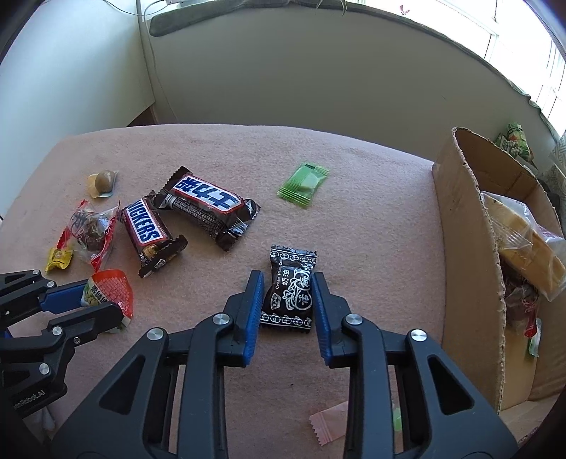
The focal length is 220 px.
How wide is the green packet, for grasping purposes (cm)? Roughly is fine. Digits only.
=> 2
Compare the depth of the green packet and the cardboard box; which is closer to the camera?
=> cardboard box
The pink blanket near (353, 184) from the black plum candy near (288, 291), distance (cm)? Roughly is fine. Digits only.
=> 11
Could you figure out which of the black plum candy and the pink blanket is farther away?
=> pink blanket
